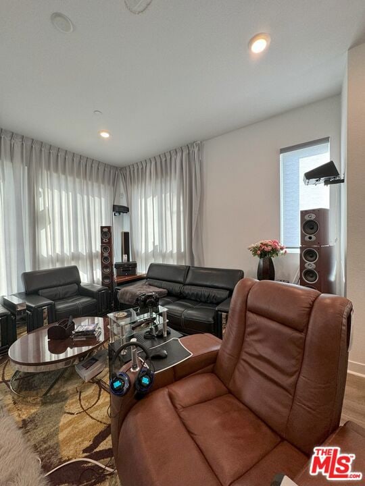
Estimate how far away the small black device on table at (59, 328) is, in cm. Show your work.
Opposite edges: (47, 336), (74, 325)
True size across the line of sight ≈ 27.0 cm
Size in the image = sqrt((74 - 47)^2 + (336 - 325)^2) = 29 px
Focal length ≈ 200 px
Depth = focal length * true size / size in the image = 200 * 27.0 / 29 = 186.2 cm
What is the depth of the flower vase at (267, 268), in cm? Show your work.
Opposite edges: (265, 257), (265, 280)
True size across the line of sight ≈ 29.0 cm
Size in the image = 280 - 257 = 23 px
Depth = focal length * true size / size in the image = 200 * 29.0 / 23 = 252.2 cm
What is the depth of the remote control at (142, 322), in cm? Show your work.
Opposite edges: (131, 327), (155, 320)
True size across the line of sight ≈ 25.1 cm
Size in the image = sqrt((155 - 131)^2 + (327 - 320)^2) = 25 px
Depth = focal length * true size / size in the image = 200 * 25.1 / 25 = 200.8 cm
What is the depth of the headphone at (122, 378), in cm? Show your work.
Opposite edges: (137, 341), (137, 396)
True size across the line of sight ≈ 27.8 cm
Size in the image = 396 - 341 = 55 px
Depth = focal length * true size / size in the image = 200 * 27.8 / 55 = 101.1 cm
